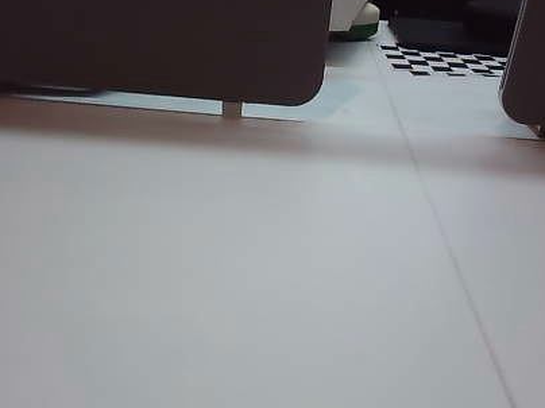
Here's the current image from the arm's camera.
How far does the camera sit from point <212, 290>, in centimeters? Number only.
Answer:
40.2
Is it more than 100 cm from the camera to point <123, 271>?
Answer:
No
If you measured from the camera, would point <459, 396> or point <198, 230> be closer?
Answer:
point <459, 396>
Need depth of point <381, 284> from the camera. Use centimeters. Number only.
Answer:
42.3
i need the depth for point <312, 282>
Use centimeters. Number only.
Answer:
41.9
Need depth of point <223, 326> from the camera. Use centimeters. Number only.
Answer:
36.8
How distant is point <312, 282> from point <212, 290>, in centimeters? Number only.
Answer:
6.9
